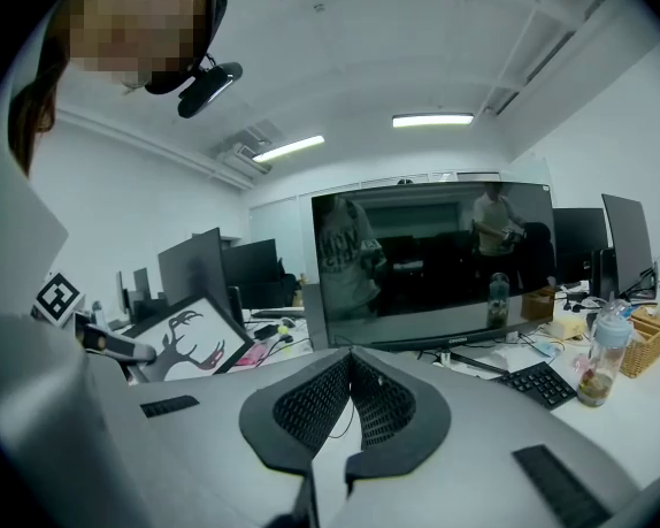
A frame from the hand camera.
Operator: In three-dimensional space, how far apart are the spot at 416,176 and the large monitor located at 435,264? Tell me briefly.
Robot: Looks like 3.07 m.
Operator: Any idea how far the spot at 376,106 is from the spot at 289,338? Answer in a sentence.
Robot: The distance is about 3.64 m.
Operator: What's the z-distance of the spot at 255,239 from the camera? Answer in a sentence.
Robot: The camera is 3.75 m from the spot at 255,239.
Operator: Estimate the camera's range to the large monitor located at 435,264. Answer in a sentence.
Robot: I'd say 0.32 m.
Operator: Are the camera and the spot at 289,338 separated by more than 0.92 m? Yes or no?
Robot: No
